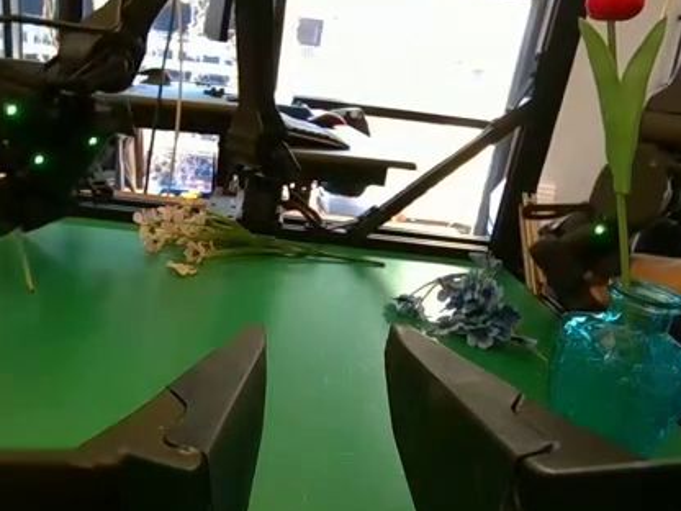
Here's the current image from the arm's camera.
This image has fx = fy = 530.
1. Between point (x=10, y=262) and point (x=405, y=72), how far is it, in feet? Number only.
10.8
2. Point (x=423, y=151) — depth, in feet? Number only.
12.0
3. In three-dimensional space, how far apart are point (x=385, y=81) and point (x=310, y=71), in feet? Number only.
1.6
4. Would you say point (x=405, y=72) or point (x=10, y=262) is farther from the camera?
point (x=405, y=72)
5. How much further away from here is point (x=310, y=71) than point (x=56, y=284), in feet? Number only.
9.7
